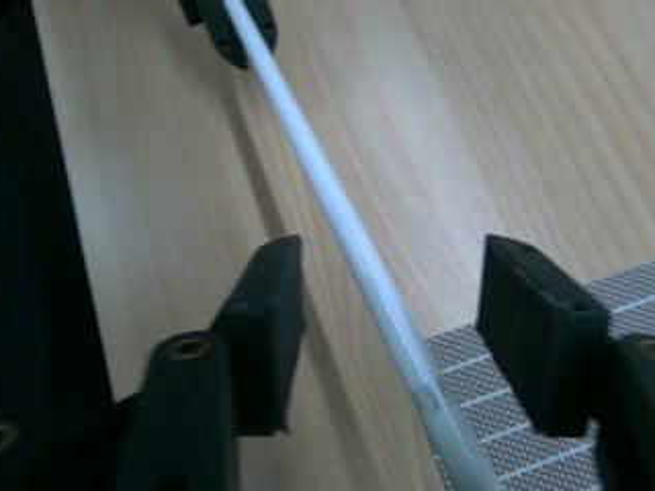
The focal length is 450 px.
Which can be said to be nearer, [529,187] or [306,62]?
[529,187]

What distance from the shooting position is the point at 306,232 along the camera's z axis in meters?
0.17

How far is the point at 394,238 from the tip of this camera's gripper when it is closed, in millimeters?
58

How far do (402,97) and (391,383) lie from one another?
114 millimetres

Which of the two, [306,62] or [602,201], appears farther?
[306,62]

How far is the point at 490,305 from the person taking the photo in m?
0.09

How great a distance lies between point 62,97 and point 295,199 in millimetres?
110

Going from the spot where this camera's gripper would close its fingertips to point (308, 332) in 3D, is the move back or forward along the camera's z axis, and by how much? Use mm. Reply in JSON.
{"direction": "forward", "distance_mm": 49}

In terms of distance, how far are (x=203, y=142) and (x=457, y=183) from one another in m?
0.10

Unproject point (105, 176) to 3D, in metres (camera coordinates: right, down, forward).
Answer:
(-0.088, -0.027, 0.182)

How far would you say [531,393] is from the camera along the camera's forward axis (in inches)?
3.05

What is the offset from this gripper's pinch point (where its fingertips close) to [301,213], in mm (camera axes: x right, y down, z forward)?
(-25, -19, 61)

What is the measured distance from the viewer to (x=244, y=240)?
6.74 inches

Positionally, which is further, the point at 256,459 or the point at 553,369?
the point at 256,459

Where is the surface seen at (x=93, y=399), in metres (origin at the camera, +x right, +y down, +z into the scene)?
(-0.087, 0.058, 0.170)

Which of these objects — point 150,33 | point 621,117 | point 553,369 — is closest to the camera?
point 553,369

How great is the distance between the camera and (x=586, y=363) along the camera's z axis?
0.230ft

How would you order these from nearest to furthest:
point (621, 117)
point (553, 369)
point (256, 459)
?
point (553, 369)
point (256, 459)
point (621, 117)

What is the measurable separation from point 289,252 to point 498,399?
102 mm

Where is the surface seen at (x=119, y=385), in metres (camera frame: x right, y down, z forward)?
(-0.073, 0.049, 0.160)

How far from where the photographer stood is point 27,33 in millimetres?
235

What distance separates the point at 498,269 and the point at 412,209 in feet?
0.27

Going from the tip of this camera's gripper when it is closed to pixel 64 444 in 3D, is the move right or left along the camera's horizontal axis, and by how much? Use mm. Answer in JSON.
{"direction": "left", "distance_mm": 51}

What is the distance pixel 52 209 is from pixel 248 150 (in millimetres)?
86

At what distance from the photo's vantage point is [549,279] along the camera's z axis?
0.08 meters

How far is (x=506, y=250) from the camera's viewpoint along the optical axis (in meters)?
0.09

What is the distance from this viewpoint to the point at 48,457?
0.190ft
